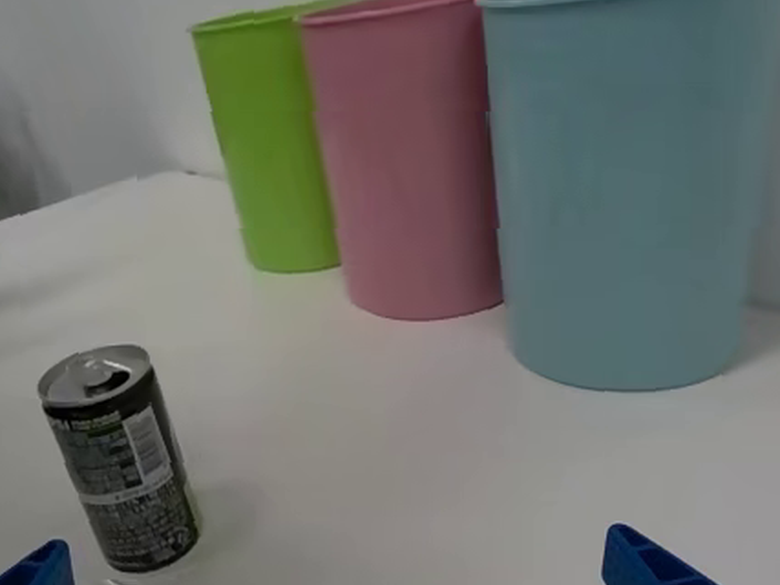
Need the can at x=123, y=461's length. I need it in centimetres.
Roughly 11.2 centimetres at its longest.
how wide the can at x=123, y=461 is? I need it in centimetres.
5.0 centimetres wide.
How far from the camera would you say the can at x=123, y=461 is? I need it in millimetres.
324 millimetres or so.
